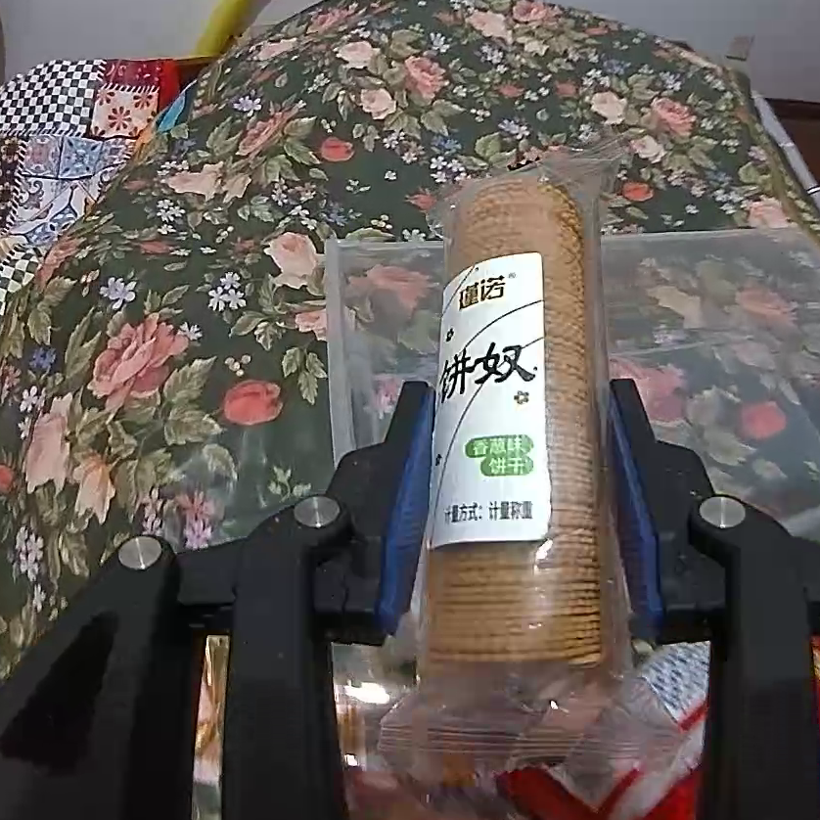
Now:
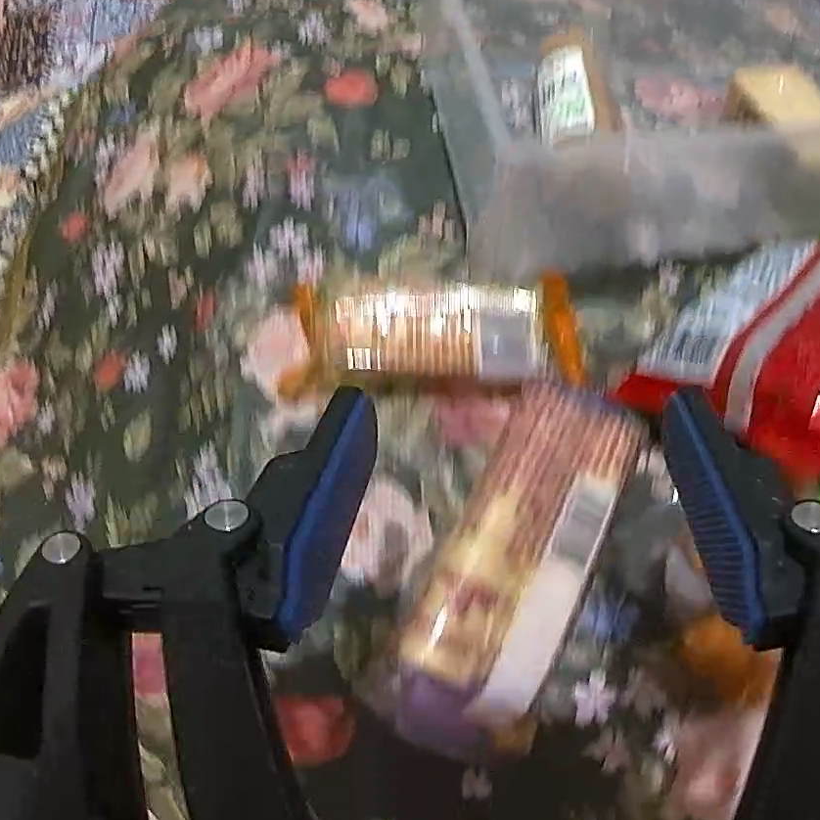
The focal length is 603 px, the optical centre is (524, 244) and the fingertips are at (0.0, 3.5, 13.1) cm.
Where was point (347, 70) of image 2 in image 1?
[250, 376]
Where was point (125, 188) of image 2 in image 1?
[43, 462]
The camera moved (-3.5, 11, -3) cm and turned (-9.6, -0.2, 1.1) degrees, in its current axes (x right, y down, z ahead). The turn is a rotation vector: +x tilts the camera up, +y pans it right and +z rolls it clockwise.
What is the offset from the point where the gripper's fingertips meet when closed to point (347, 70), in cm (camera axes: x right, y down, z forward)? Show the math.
Same point in image 1: (250, 376)
Lens distortion: too large to triangulate
Depth ≈ 30.0 cm
Right of the camera ≈ -9.3 cm
Down from the camera ≈ -9.2 cm
Offset = (right, down, depth) − fingertips = (-9.3, -9.2, 30.0) − (0.0, 3.5, 13.1) = (-9.3, -12.7, 16.9) cm
Between the fingers? no
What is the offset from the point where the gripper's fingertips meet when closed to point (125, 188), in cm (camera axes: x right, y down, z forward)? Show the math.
Same point in image 1: (43, 462)
Lens distortion: too large to triangulate
Depth ≈ 26.6 cm
Right of the camera ≈ -21.0 cm
Down from the camera ≈ -3.0 cm
Offset = (right, down, depth) − fingertips = (-21.0, -3.0, 26.6) − (0.0, 3.5, 13.1) = (-21.0, -6.5, 13.5) cm
Between the fingers? no
